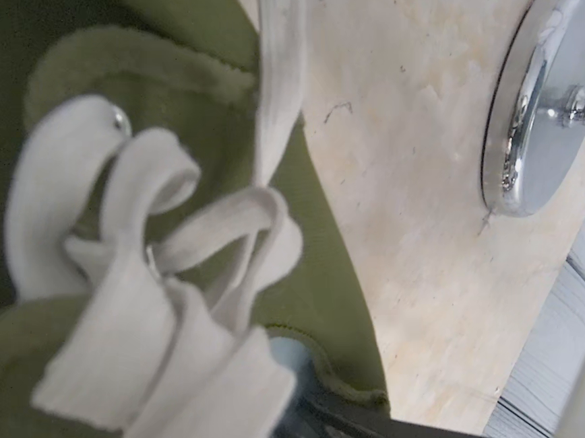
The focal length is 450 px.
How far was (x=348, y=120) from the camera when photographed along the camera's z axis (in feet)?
0.631

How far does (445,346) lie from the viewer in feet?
1.259

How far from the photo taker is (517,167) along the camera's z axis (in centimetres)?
29.4

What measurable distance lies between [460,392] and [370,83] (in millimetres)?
376

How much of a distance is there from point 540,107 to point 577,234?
427mm

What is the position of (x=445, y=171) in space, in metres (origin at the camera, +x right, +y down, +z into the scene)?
(0.088, -0.024, 0.276)

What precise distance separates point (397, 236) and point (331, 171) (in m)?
0.081

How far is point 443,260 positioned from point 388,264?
3.12 inches

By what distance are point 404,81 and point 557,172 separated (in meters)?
0.194

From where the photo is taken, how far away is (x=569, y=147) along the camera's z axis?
1.146 feet

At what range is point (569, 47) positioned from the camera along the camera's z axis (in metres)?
0.297

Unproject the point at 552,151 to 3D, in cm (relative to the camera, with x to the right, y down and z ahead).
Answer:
(17.3, -3.9, 32.5)

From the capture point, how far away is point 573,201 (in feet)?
1.810

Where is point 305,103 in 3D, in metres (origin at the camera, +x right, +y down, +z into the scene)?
(0.004, -0.037, 0.170)

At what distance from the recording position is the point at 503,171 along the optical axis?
0.960 ft

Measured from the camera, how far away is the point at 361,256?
23.2cm

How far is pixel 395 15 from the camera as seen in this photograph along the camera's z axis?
0.197 meters

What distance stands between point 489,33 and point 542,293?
0.452 m
